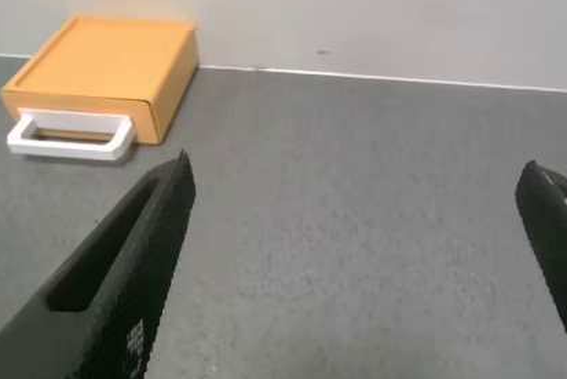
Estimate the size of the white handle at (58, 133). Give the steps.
Actual size ≈ 15.3 cm
Edge pixels: (12, 130), (132, 139)
Size in pixels = sqrt((132 - 12)^2 + (139 - 130)^2) = 120 px
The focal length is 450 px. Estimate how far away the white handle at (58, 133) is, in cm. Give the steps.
Distance from the camera = focal length * actual size / size in pixels = 450 * 15.3 / 120 = 57.4 cm
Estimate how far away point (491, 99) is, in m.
0.720
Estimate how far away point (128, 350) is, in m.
0.083
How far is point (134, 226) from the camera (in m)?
0.095
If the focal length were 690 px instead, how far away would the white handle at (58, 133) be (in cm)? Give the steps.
Distance from the camera = focal length * actual size / size in pixels = 690 * 15.3 / 120 = 88.0 cm
